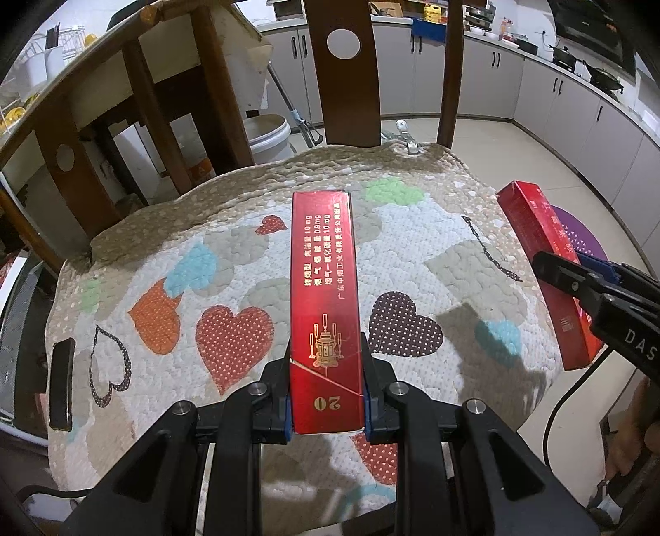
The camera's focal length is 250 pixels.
Query: What's the depth to the dark red cigarette pack seen at 324,297?
[a] 5.5 centimetres [b] 12.7 centimetres [c] 8.4 centimetres [d] 3.6 centimetres
Result: c
Query: From the viewpoint of this shot, is point 314,201 under 15 centimetres away?
[a] Yes [b] No
Result: a
Query: Depth of the wooden chair seen at 347,78 from the viewer?
[a] 28.8 centimetres [b] 18.4 centimetres
Result: a
Query: Compute the norm of the vector from the dark red cigarette pack seen at 324,297 to point 314,201.
[a] 3.6 centimetres [b] 2.1 centimetres
Result: a
Query: Estimate depth: point 114,310.
[a] 28.4 centimetres [b] 4.0 centimetres [c] 14.8 centimetres [d] 7.7 centimetres
Result: a
Query: distance camera point 312,163
[a] 65.7 centimetres [b] 37.8 centimetres
Result: b
